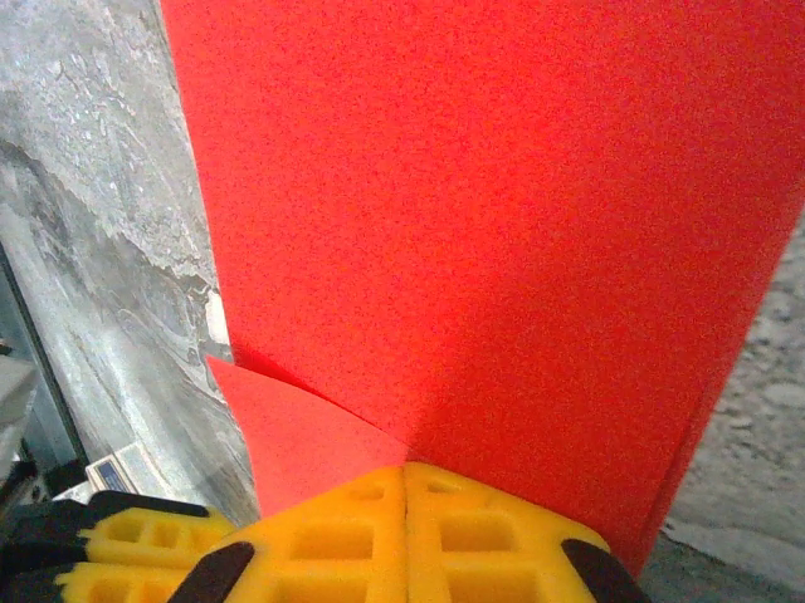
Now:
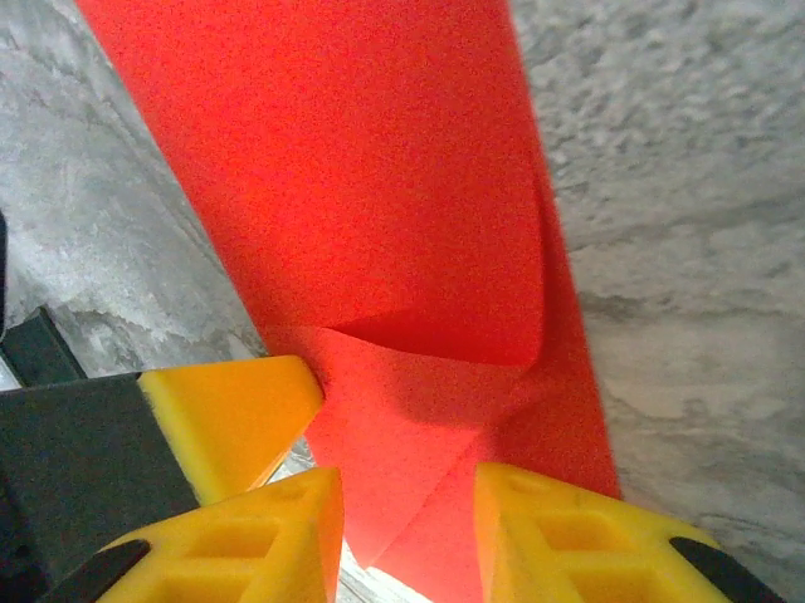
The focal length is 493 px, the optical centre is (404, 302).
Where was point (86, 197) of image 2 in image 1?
[55, 26]
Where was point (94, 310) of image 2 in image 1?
[20, 148]
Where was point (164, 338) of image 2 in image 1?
[113, 235]
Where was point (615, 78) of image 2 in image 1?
out of view
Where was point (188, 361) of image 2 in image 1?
[138, 276]
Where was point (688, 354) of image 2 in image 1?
out of view
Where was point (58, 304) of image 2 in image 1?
out of view
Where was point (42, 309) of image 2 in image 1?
out of view
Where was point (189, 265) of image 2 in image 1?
[189, 196]
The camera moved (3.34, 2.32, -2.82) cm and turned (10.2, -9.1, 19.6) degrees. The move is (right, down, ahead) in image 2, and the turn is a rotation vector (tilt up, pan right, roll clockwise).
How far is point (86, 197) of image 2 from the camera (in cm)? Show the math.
In image 1: (55, 26)
Lens distortion: small
Corrected for the turn = (55, 26) rotated by (-10.2, 9.1, -19.6) degrees = (130, 248)
Parallax in y = 248 - 197 = 51 px
Pixels from centre = 248 - 302 = -54 px
Depth = (focal length × move down - pixels from centre × move ahead) / parallax = (493 × 2.32 - (-54) × (-2.82)) / 51 = (1143.76 - 152.28) / 51 = 991.48 / 51 = 19.4 cm
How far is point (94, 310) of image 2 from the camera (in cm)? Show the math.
In image 1: (20, 148)
Lens distortion: small
Corrected for the turn = (20, 148) rotated by (-10.2, 9.1, -19.6) degrees = (125, 357)
Parallax in y = 357 - 310 = 47 px
Pixels from centre = 357 - 302 = 55 px
Depth = (focal length × move down - pixels from centre × move ahead) / parallax = (493 × 2.32 - 55 × (-2.82)) / 47 = (1143.76 - (-155.1)) / 47 = 1298.86 / 47 = 27.6 cm
